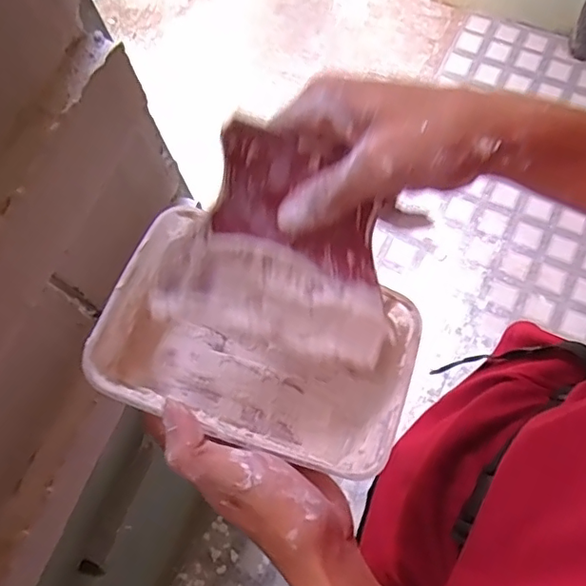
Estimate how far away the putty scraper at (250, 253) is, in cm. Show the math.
Opposite edges: (165, 262), (378, 357)
True size ≈ 12.0 cm
Size in the image = sqrt((378 - 165)^2 + (357 - 262)^2) = 233 px
Focal length ≈ 550 px
Distance from the camera = focal length * true size / size in the image = 550 * 12.0 / 233 = 28.3 cm
